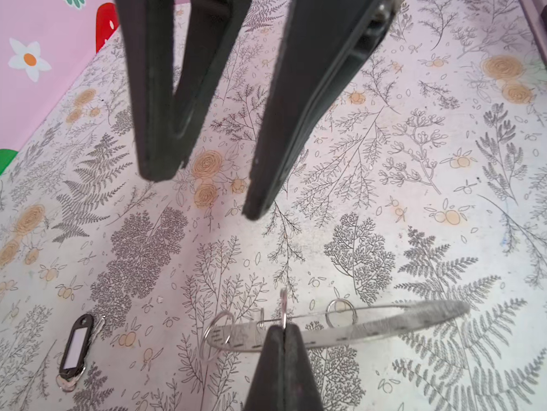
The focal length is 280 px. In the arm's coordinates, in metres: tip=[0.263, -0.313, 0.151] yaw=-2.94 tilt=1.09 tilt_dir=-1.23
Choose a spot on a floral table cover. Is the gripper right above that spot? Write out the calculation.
Floral table cover: at (437, 196)
Going straight down, the gripper lands at: (332, 366)
Gap right in the picture ≈ 0.108 m
Gap up in the picture ≈ 0.121 m
Picture right, in the arm's axes = (cos(yaw), sin(yaw)) = (cos(-2.94), sin(-2.94)) = (-0.980, -0.200)
Picture up, in the arm's axes = (-sin(yaw), cos(yaw)) = (0.200, -0.980)
Move = gap right × picture right + gap up × picture up = 0.108 × (-0.980, -0.200) + 0.121 × (0.200, -0.980) = (-0.082, -0.140) m
Goal = tip + move = (0.263, -0.313) + (-0.082, -0.140) = (0.181, -0.453) m
Length of the move = √((-0.082)² + (-0.140)²) = 0.162 m
Lined up (within 0.02 m)? 0.162 ≥ 0.02, so no
